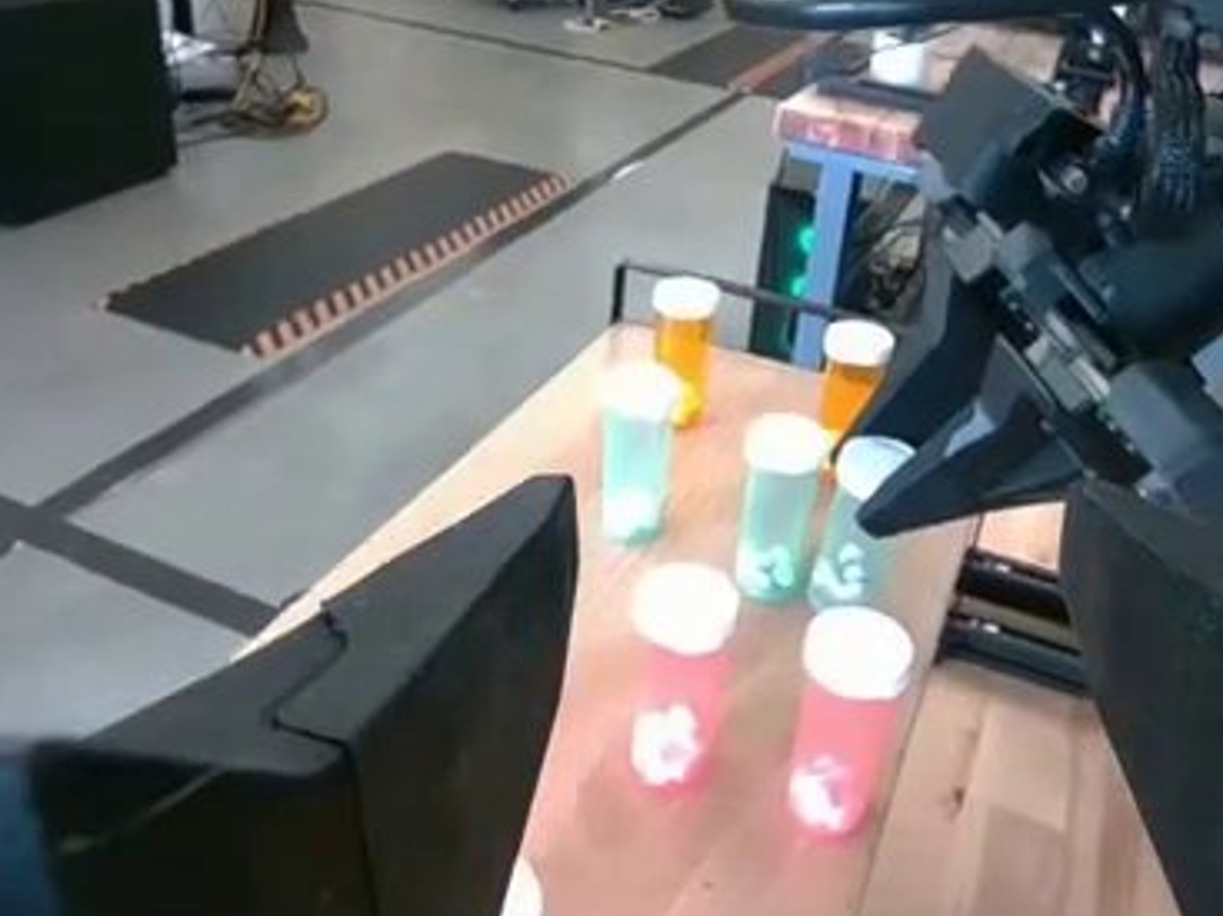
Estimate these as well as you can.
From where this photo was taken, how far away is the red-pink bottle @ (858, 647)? 0.274 metres
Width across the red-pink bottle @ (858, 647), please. 0.025 metres
